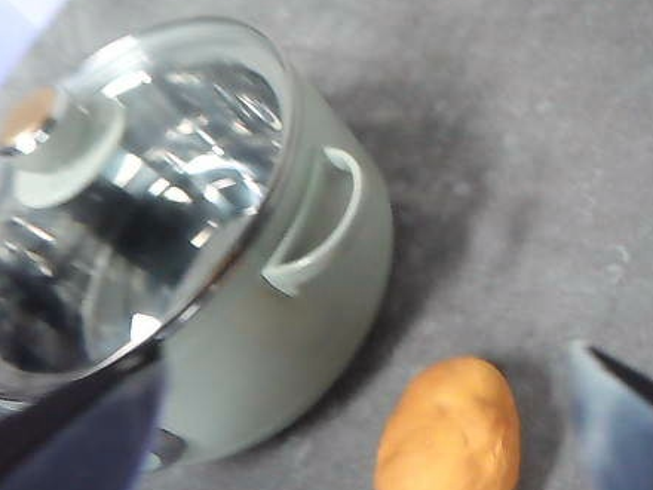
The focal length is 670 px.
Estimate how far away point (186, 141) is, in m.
0.450
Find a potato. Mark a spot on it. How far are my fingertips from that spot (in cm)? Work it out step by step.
Where the fingertips would meet: pixel (365, 354), depth ≈ 13.4 cm
Potato: pixel (451, 461), depth ≈ 29.2 cm
Ahead = object depth − fingertip depth = 29.2 − 13.4 = 15.8 cm
Right of the fingertips ≈ 3.7 cm
Down from the fingertips ≈ 7.7 cm
Total distance = √(ahead² + right² + down²) = √(15.8² + 3.7² + 7.7²) = 18.0 cm
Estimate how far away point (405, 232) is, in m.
0.435
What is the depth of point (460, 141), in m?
0.454
